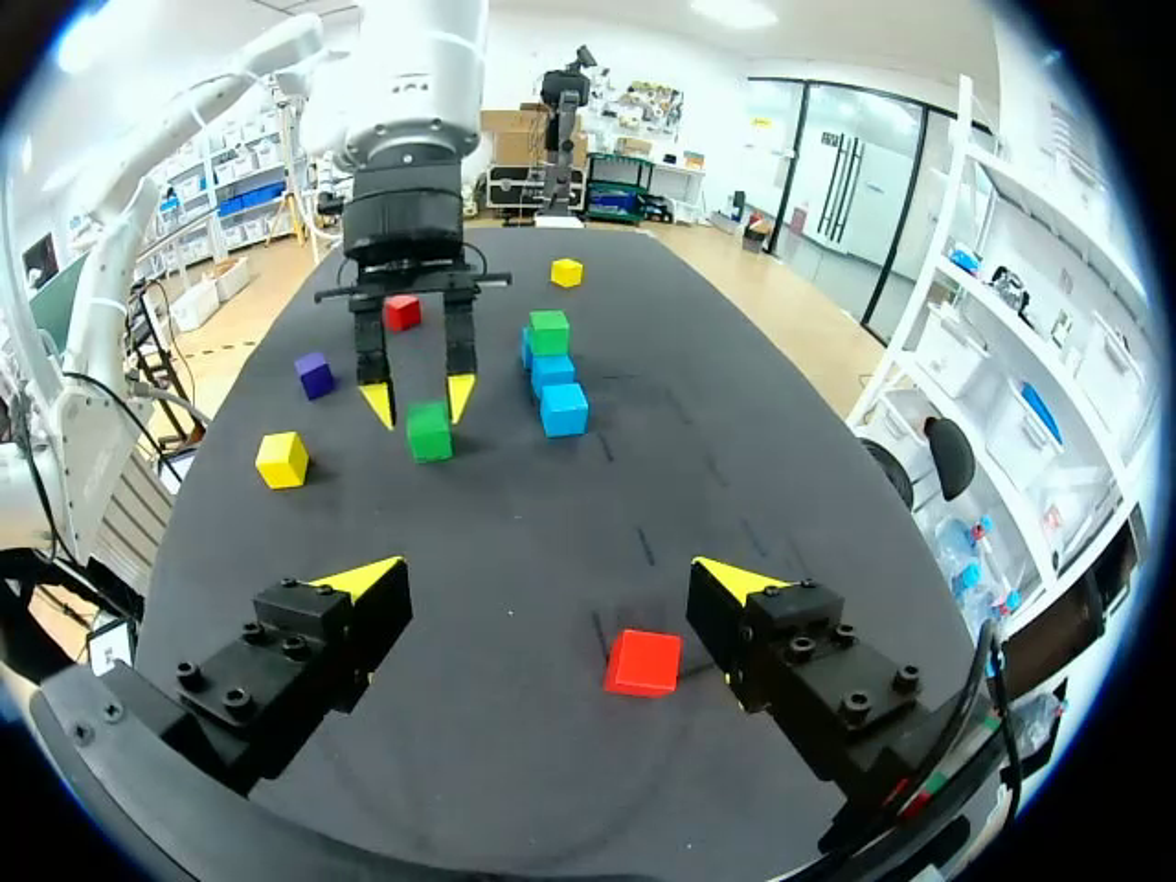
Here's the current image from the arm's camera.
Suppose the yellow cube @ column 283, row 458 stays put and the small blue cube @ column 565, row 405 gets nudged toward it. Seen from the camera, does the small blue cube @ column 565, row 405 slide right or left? Left
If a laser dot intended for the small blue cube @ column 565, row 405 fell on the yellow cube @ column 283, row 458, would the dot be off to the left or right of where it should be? Left
